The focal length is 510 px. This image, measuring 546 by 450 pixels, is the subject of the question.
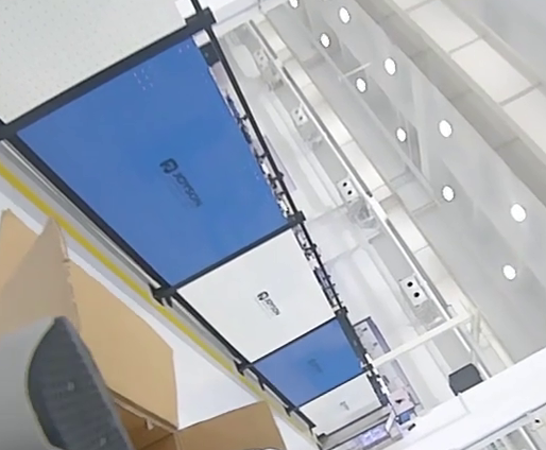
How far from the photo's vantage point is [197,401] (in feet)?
10.38

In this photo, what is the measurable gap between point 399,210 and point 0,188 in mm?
6697

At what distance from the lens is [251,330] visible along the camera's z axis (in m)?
4.23

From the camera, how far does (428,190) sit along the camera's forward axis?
27.731 ft

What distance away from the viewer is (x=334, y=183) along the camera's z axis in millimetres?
8081

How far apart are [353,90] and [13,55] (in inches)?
290.23

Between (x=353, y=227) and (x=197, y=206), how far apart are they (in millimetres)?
4813

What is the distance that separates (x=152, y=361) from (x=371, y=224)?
24.065ft

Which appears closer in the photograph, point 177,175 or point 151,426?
point 151,426

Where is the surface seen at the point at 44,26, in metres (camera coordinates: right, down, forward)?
(-0.938, -0.805, 2.372)

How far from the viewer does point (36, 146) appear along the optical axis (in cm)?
268.6

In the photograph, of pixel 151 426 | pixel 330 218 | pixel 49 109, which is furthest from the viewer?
pixel 330 218

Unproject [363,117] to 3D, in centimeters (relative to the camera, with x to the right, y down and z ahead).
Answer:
(155.3, -179.8, 898.7)

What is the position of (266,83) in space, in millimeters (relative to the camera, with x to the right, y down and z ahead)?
(-82, -2251, 8871)

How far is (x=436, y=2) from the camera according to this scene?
7.93 m

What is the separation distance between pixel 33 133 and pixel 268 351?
2.67 meters

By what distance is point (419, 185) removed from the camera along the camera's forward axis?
8496 millimetres

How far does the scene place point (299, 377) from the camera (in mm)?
4995

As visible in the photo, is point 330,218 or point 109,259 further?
point 330,218

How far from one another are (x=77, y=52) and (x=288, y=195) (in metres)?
1.49

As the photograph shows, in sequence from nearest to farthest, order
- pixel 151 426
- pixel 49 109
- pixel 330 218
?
1. pixel 151 426
2. pixel 49 109
3. pixel 330 218

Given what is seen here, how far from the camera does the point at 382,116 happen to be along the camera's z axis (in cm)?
887.6
